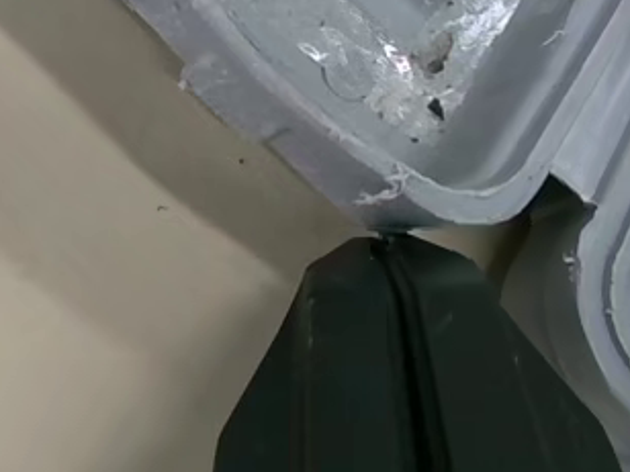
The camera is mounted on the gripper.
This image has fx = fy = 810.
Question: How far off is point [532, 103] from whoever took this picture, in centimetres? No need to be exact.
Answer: I'd say 11 cm.

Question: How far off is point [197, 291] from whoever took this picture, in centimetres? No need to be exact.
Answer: 10 cm from the camera.

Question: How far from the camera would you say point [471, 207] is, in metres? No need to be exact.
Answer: About 0.09 m.

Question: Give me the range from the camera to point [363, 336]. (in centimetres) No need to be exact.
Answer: Looks like 7 cm.

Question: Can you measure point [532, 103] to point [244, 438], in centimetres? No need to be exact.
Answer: Approximately 7 cm.

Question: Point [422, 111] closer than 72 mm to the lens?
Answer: No.

